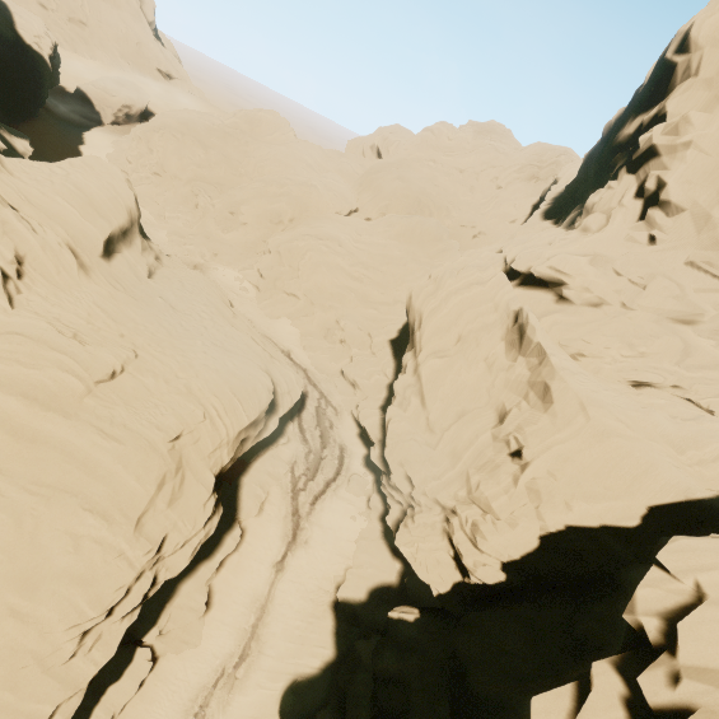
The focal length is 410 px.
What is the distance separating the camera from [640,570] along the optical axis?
13625mm

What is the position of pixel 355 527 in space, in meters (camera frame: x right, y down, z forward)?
(-0.24, 11.75, 28.59)

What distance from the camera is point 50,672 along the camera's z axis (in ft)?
49.1

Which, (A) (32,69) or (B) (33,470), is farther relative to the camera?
(A) (32,69)

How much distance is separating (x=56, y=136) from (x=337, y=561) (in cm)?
6427

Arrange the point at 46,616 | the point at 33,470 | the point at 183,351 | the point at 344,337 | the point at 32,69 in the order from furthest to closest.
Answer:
the point at 32,69 > the point at 344,337 > the point at 183,351 > the point at 33,470 > the point at 46,616

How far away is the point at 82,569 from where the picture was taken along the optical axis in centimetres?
1491

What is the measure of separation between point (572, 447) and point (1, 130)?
58.2m

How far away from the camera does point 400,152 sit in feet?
180

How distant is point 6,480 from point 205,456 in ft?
24.1

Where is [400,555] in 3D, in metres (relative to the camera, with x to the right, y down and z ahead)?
(2.80, 13.32, 27.68)

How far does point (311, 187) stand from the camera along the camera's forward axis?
46.2 m

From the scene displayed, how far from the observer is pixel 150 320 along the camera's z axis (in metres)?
23.7

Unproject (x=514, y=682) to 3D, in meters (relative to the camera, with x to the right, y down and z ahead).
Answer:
(5.05, 10.49, 13.06)

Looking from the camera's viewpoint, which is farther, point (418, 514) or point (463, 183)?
point (463, 183)

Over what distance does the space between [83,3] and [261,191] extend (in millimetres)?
69823

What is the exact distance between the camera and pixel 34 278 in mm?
19999

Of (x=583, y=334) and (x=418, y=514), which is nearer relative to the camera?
(x=583, y=334)

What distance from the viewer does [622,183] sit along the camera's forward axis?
19.8 metres

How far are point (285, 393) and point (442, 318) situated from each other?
11883 mm

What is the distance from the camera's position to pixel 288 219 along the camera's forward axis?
46194 mm

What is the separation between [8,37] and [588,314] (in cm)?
7051

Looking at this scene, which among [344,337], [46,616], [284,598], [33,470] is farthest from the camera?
[344,337]
